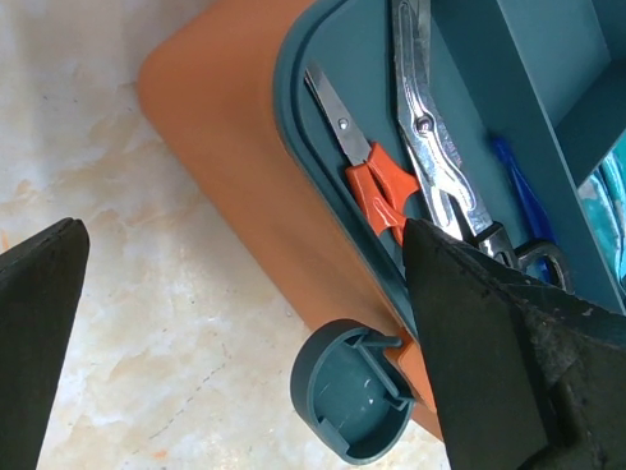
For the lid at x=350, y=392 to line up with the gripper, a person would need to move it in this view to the left.
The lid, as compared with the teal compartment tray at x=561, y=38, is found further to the left in the image.
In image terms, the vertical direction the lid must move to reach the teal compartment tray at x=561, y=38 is up.
